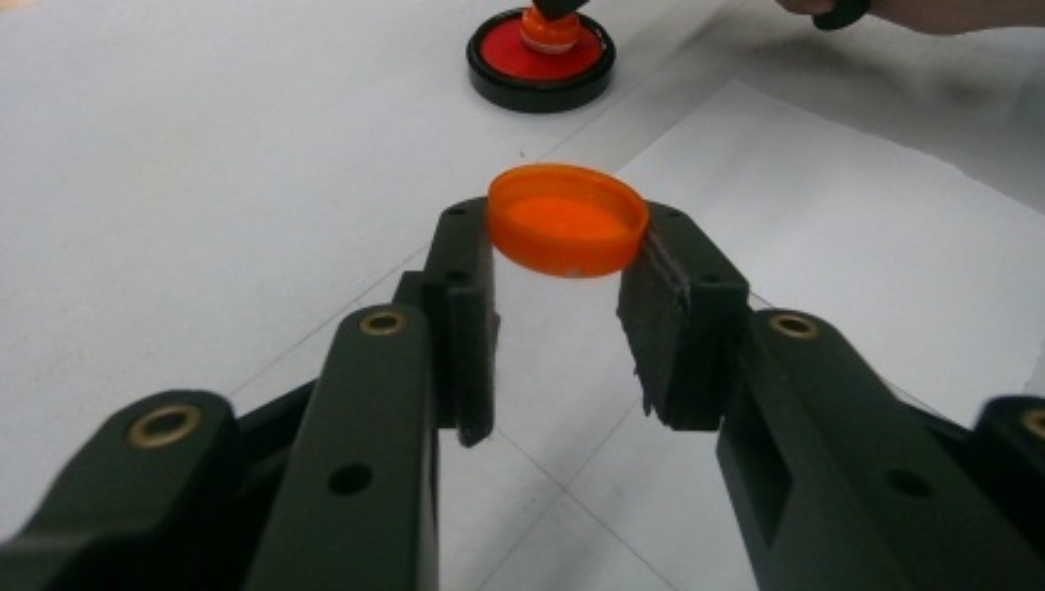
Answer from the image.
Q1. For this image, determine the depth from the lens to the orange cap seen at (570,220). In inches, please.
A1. 4.3 in

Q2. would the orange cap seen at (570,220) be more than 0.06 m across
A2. No

